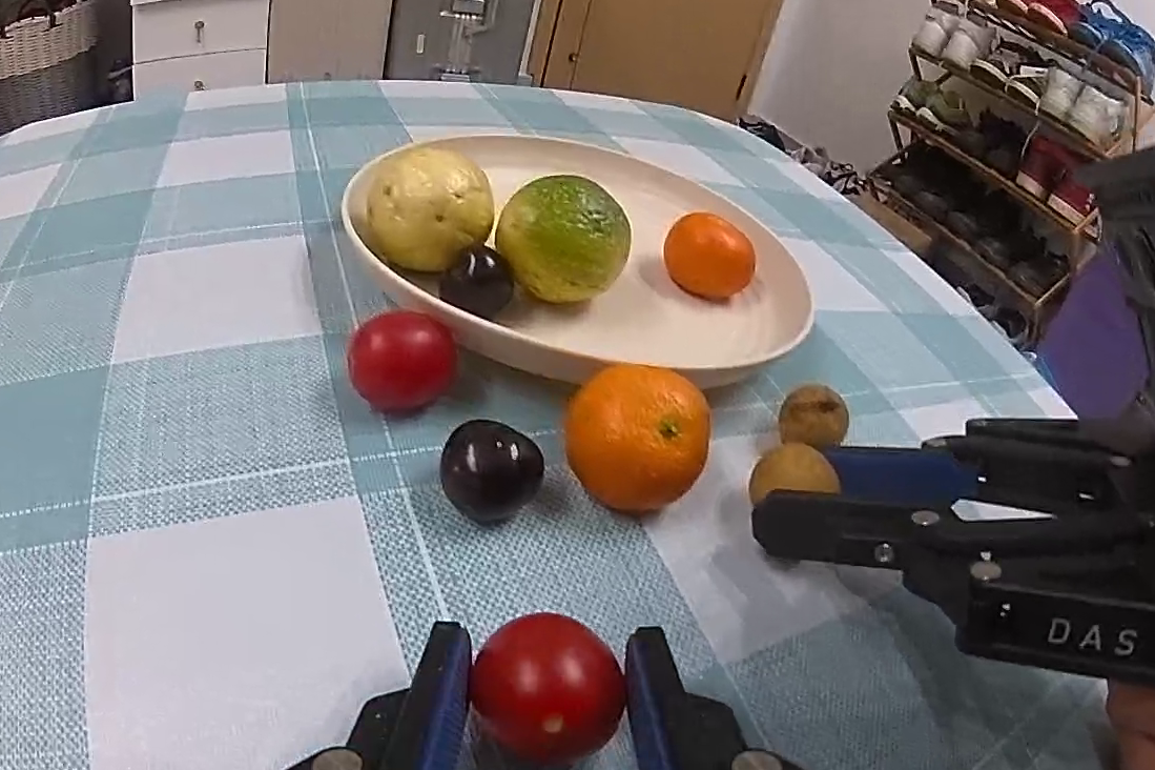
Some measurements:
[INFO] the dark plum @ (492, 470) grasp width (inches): 1.0
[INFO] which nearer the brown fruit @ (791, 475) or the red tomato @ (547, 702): red tomato
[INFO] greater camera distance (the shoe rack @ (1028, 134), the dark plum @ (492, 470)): shoe rack
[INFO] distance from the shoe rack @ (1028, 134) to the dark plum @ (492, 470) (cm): 180.5
